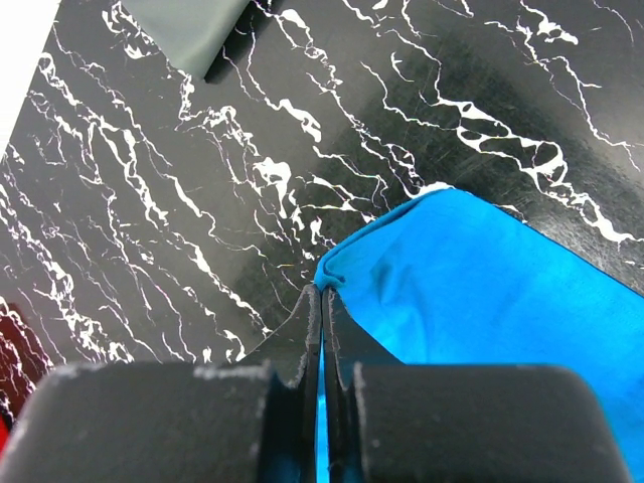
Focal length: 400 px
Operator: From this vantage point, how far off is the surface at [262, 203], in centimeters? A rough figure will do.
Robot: Estimated at 36 centimeters.
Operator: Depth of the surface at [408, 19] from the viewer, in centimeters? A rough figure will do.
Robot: Its depth is about 29 centimeters.
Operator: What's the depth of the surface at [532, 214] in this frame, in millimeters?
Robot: 269 millimeters, roughly.
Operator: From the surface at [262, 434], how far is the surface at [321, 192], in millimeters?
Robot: Best guess: 307 millimeters.
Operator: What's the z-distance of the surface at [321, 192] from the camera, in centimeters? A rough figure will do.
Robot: Looks like 34 centimeters.
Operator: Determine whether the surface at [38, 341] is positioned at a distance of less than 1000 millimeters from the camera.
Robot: Yes
